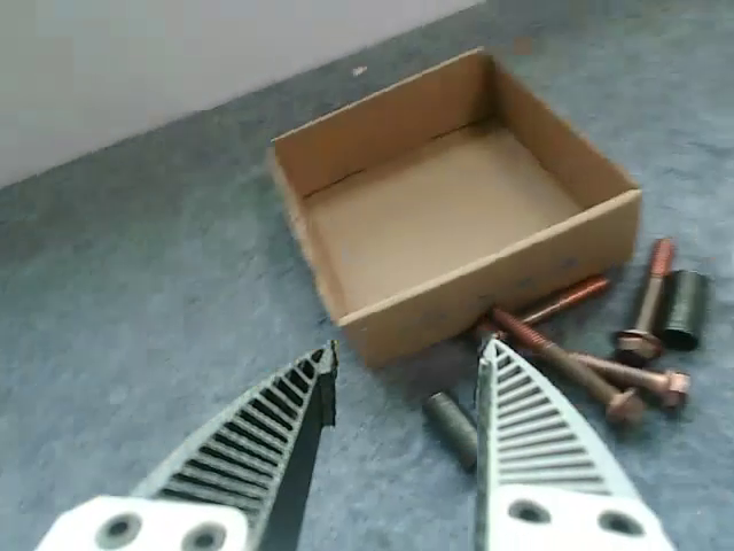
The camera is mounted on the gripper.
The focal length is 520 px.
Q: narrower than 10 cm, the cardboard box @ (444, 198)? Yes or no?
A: no
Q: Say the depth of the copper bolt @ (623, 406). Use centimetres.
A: The camera is 21.8 cm from the copper bolt @ (623, 406).
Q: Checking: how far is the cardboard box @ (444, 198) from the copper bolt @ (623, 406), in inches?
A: roughly 6.3 in
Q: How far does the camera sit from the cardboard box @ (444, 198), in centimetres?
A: Its depth is about 32.4 cm.
